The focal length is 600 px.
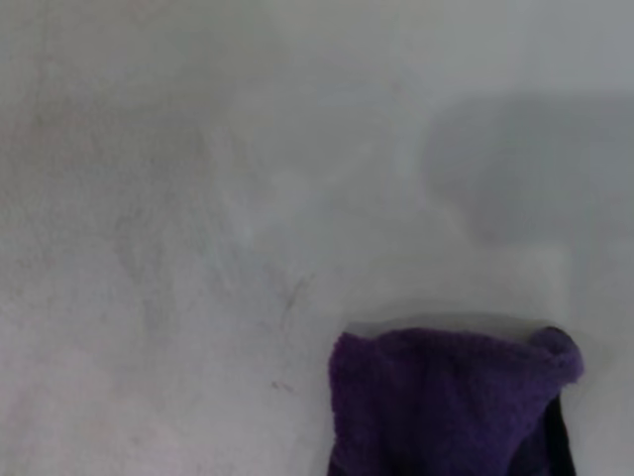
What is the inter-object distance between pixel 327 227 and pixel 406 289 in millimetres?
37

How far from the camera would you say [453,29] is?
22.0cm

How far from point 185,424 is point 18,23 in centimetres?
15.2

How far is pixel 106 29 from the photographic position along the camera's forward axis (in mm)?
211

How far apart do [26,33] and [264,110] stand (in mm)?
86

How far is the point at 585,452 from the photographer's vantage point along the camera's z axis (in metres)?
0.219

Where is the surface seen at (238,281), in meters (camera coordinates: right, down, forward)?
(-0.031, 0.015, 0.218)

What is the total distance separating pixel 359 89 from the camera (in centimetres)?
21.9

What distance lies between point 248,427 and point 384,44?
0.147 m

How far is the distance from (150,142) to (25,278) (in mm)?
64

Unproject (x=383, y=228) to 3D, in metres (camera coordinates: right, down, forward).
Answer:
(0.022, -0.004, 0.220)

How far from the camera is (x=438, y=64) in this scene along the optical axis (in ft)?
0.723

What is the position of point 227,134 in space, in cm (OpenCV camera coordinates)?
(-3.5, -3.8, 21.6)

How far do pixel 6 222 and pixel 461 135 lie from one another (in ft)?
0.540

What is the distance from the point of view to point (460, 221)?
221 mm

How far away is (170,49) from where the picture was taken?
0.213m

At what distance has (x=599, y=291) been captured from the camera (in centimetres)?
22.3

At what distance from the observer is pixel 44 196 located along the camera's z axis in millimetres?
213
